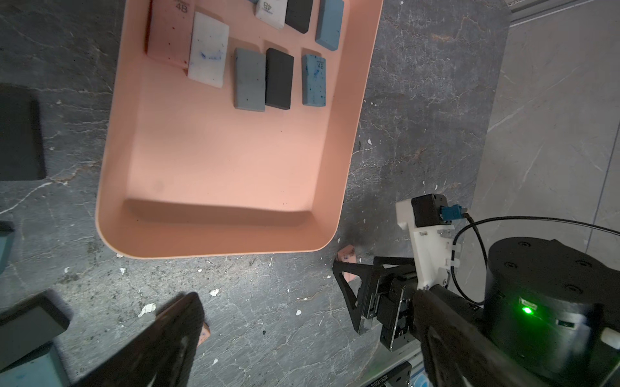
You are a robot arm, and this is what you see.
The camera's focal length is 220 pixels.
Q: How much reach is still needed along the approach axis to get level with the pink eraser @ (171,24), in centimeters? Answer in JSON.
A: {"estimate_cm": 11.7}
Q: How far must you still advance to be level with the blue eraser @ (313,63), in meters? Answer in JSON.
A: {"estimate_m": 0.176}
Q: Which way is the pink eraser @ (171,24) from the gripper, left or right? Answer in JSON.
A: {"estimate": "left"}
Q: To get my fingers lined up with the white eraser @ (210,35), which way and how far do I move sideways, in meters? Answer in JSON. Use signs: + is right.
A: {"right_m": -0.074}
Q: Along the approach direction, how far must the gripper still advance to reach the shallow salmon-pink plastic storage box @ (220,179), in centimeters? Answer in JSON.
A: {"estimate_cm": 11.0}
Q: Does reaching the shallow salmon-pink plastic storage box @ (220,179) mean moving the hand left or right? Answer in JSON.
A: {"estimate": "left"}
